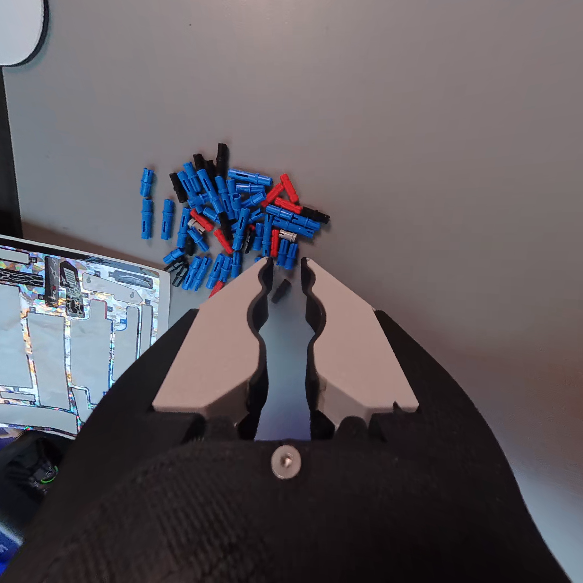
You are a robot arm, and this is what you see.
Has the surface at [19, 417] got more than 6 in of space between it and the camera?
Yes
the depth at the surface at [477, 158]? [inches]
5.0 in
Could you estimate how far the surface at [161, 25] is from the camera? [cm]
12.4 cm
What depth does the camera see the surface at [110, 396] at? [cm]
6.6 cm
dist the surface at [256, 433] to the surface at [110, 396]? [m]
0.162 m
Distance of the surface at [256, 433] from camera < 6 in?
No
